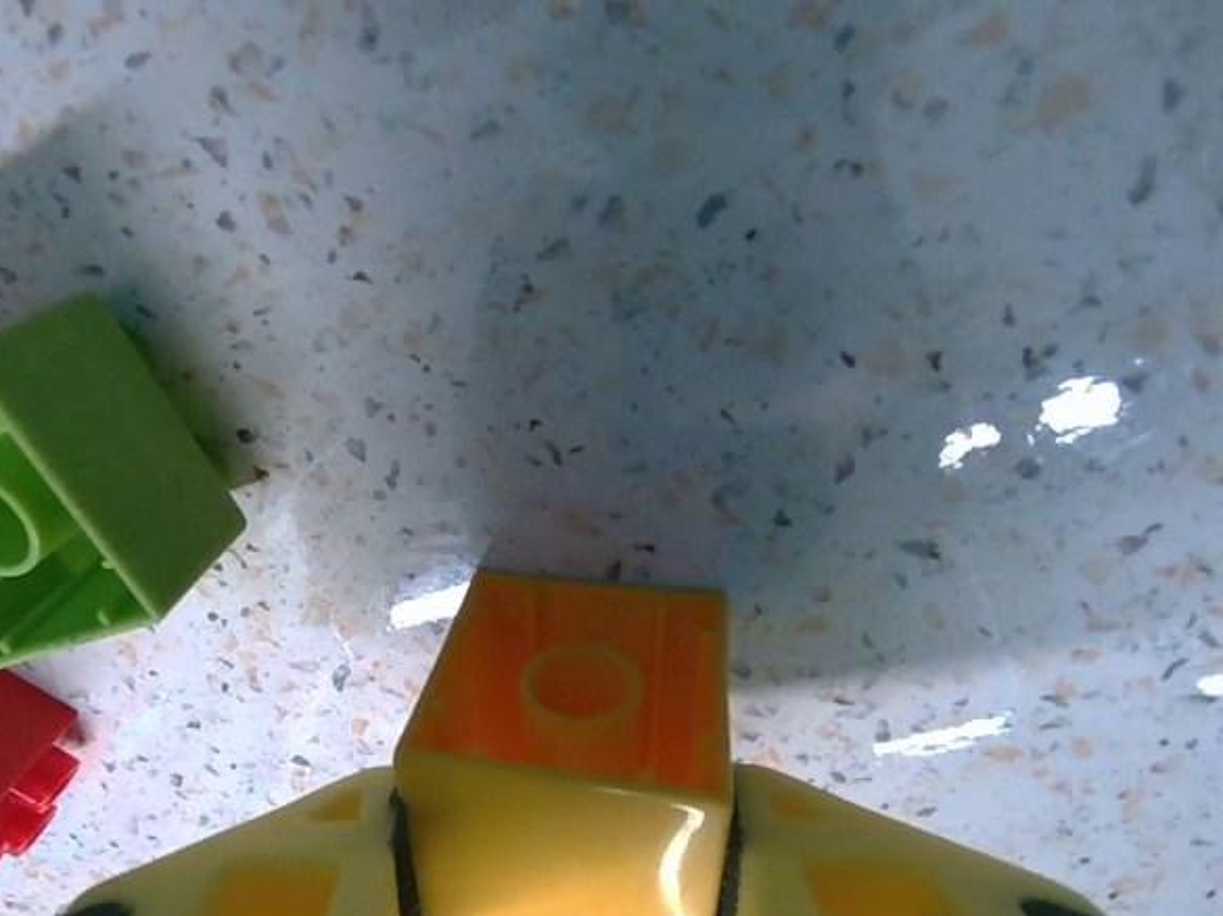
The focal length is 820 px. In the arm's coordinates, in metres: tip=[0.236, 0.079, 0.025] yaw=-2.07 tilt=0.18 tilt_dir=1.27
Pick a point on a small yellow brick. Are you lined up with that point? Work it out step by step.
Small yellow brick: at (565, 776)
Where the gripper would land: (569, 814)
Gap right in the picture ≈ 0.002 m
Gap up in the picture ≈ 0.017 m
Picture right, in the arm's axes = (cos(yaw), sin(yaw)) = (cos(-2.07), sin(-2.07)) = (-0.479, -0.878)
Picture up, in the arm's axes = (-sin(yaw), cos(yaw)) = (0.878, -0.479)
Move = gap right × picture right + gap up × picture up = 0.002 × (-0.479, -0.878) + 0.017 × (0.878, -0.479) = (0.014, -0.010) m
New position = tip + move = (0.236, 0.079) + (0.014, -0.010) = (0.250, 0.069) m
Length of the move = √(0.014² + (-0.010)²) = 0.017 m
Lined up (within 0.02 m)? 0.017 < 0.02, so yes
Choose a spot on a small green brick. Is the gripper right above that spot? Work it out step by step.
Small green brick: at (32, 482)
Where the gripper would land: (569, 814)
Gap right in the picture ≈ -0.054 m
Gap up in the picture ≈ 0.039 m
Picture right, in the arm's axes = (cos(yaw), sin(yaw)) = (cos(-2.07), sin(-2.07)) = (-0.479, -0.878)
Picture up, in the arm's axes = (-sin(yaw), cos(yaw)) = (0.878, -0.479)
Move = gap right × picture right + gap up × picture up = -0.054 × (-0.479, -0.878) + 0.039 × (0.878, -0.479) = (0.060, 0.029) m
New position = tip + move = (0.236, 0.079) + (0.060, 0.029) = (0.296, 0.108) m
Length of the move = √(0.060² + 0.029²) = 0.067 m
Lined up (within 0.02 m)? 0.067 ≥ 0.02, so no
